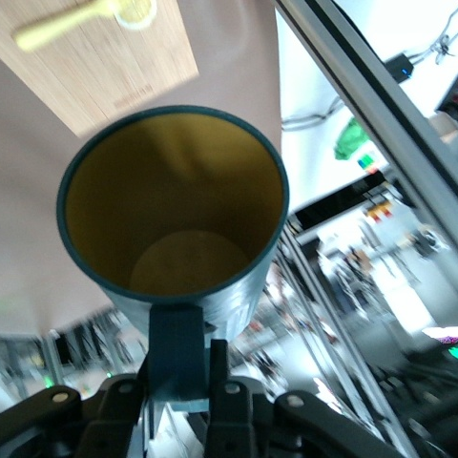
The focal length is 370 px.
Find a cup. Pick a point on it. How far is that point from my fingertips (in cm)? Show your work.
Where the fingertips would meet: pixel (188, 372), depth ≈ 16.4 cm
Cup: pixel (176, 219), depth ≈ 20.7 cm
Ahead = object depth - fingertip depth = 20.7 - 16.4 = 4.3 cm
Right of the fingertips ≈ -1.0 cm
Down from the fingertips ≈ -7.0 cm
Distance = √(ahead² + right² + down²) = √(4.3² + (-1.0)² + (-7.0)²) = 8.3 cm
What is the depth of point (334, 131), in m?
1.10
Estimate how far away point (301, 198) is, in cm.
154.3
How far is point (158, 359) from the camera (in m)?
0.12
